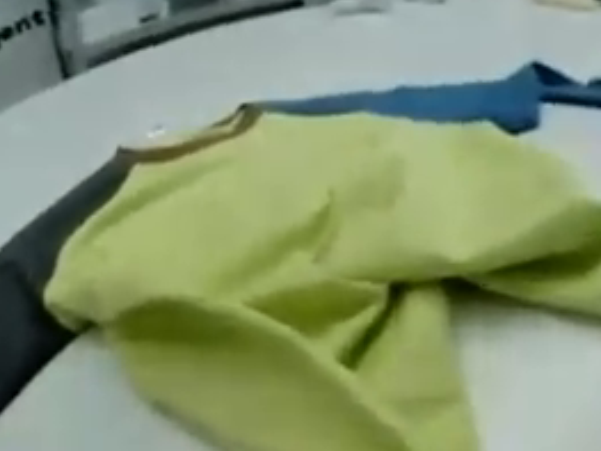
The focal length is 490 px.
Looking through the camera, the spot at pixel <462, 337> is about 7.0 inches away.
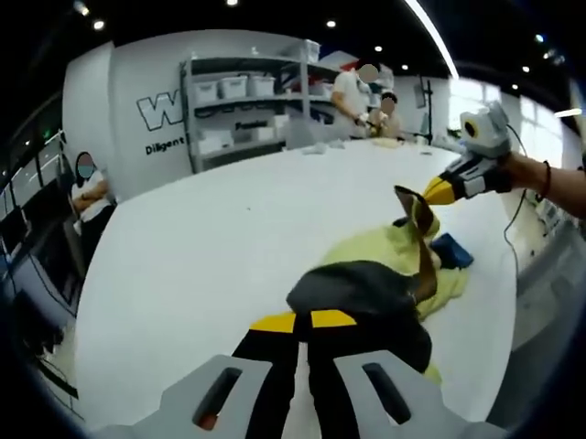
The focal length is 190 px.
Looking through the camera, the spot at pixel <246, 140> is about 103.2 inches away.
